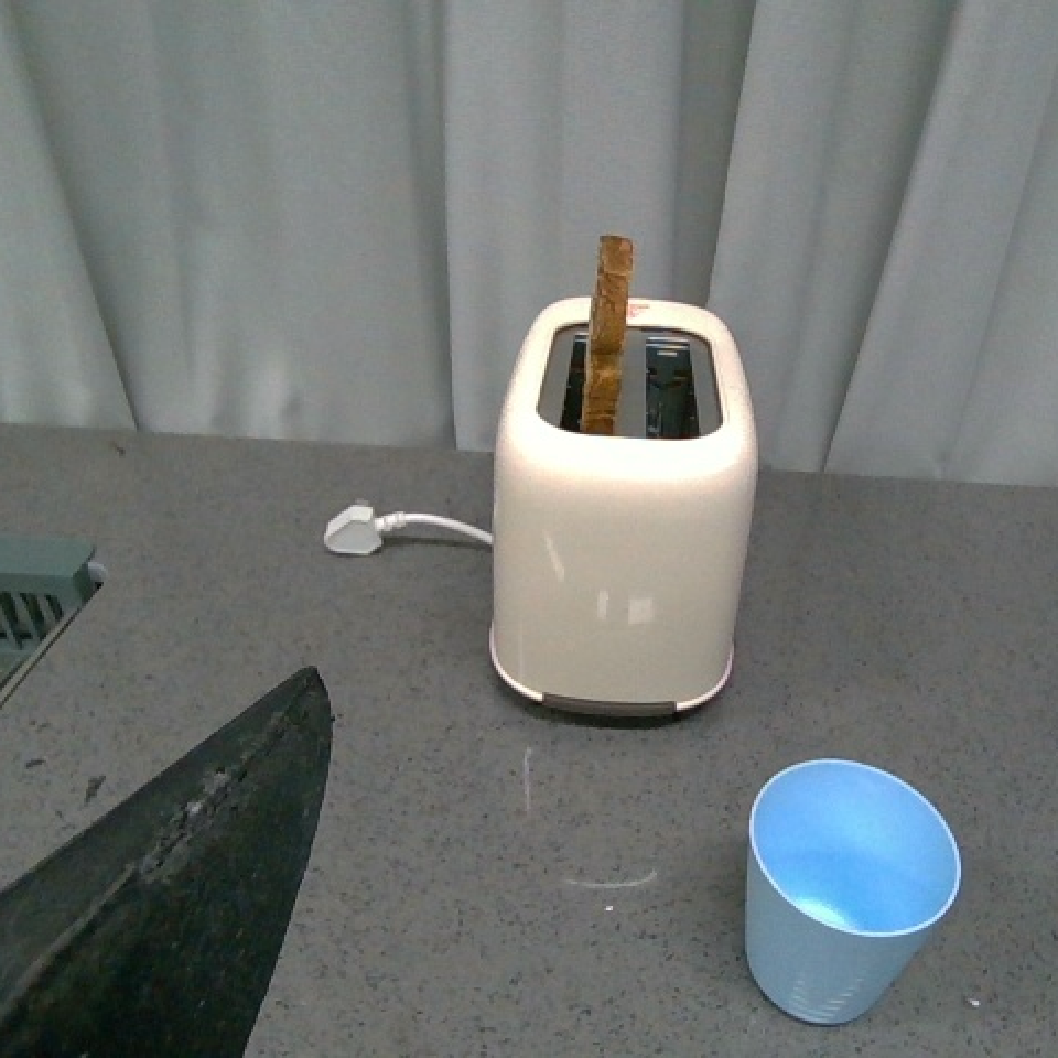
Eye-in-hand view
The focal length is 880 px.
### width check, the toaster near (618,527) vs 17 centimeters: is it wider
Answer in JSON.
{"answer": false}

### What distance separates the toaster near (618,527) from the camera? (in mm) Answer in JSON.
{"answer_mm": 407}

